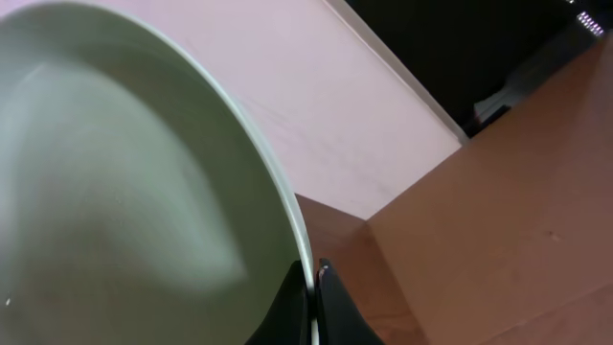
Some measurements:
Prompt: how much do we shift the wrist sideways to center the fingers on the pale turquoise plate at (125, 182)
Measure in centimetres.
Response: 7.2 to the left

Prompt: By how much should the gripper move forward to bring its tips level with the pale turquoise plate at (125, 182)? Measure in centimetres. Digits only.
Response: 4.0

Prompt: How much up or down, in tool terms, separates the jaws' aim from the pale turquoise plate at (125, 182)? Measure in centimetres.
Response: 1.5 up

